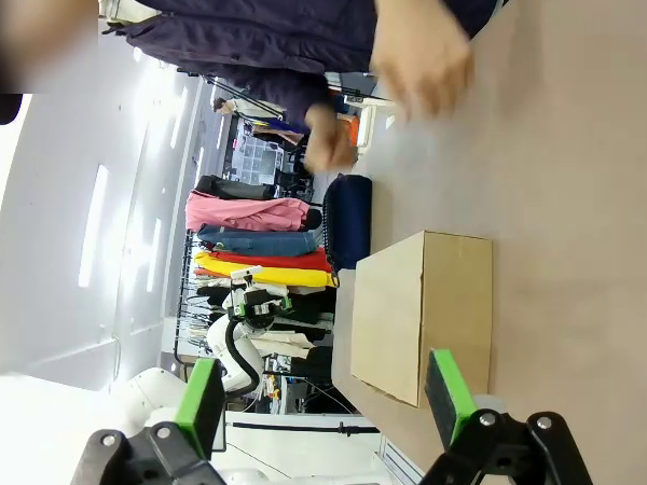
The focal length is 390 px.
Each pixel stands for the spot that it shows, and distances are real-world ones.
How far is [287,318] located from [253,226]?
0.557 metres

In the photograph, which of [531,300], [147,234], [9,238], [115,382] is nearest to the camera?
[531,300]

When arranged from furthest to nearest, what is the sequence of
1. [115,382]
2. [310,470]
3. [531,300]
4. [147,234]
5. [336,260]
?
1. [147,234]
2. [115,382]
3. [310,470]
4. [336,260]
5. [531,300]

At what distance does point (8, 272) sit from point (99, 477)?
2579 millimetres

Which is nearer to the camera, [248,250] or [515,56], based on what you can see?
[515,56]

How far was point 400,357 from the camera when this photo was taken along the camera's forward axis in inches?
15.85

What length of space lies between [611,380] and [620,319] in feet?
0.151

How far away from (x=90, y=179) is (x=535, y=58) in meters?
3.513

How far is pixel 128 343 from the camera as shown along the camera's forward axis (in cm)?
441.6

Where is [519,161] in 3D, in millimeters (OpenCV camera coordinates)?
(202, -85, 363)

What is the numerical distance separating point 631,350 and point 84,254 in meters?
3.665

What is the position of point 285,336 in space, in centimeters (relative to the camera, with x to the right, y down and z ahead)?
(-20.6, 50.8, 205.2)

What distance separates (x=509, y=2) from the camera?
0.364 meters

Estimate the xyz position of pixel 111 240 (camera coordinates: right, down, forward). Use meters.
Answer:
(-2.223, -0.024, 3.685)

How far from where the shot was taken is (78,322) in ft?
9.614

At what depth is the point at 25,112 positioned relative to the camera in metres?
1.802

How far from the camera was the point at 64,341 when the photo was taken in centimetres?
264.0

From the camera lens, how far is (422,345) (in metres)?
0.367

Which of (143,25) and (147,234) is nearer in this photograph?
(143,25)

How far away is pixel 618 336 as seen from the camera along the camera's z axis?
0.221 m

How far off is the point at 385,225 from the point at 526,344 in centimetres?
45.5

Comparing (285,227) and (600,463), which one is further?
(285,227)

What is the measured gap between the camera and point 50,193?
230.9cm
